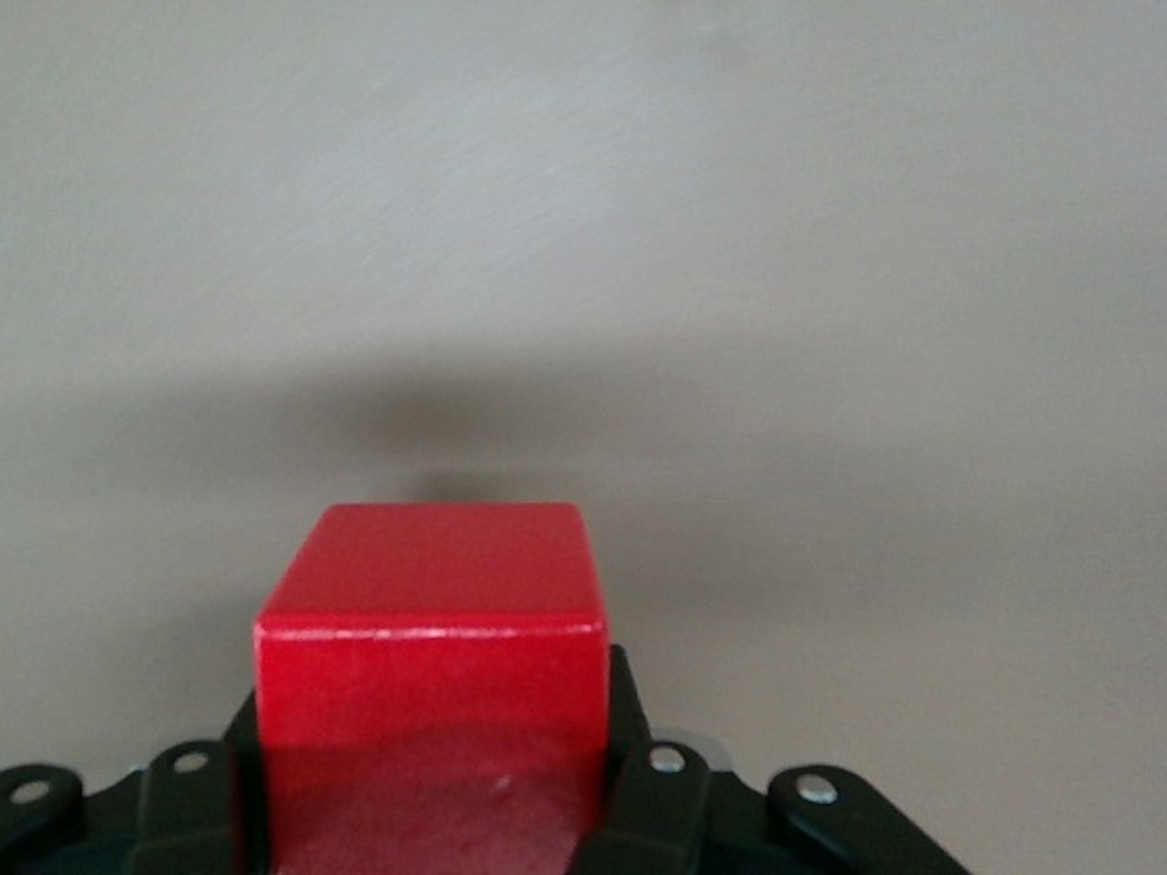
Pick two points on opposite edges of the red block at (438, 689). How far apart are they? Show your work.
Actual size ≈ 4.8 cm
Opposite edges: (257, 689), (606, 689)
Size in the image = 606 − 257 = 349 px
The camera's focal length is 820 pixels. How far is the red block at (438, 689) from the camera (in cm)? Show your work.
Distance from the camera = focal length × actual size / size in the image = 820 × 4.8 / 349 = 11.3 cm
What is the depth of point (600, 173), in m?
0.217
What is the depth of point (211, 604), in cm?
22.4
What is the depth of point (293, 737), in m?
0.112
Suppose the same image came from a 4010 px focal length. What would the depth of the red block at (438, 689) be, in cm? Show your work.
Distance from the camera = focal length × actual size / size in the image = 4010 × 4.8 / 349 = 55.2 cm
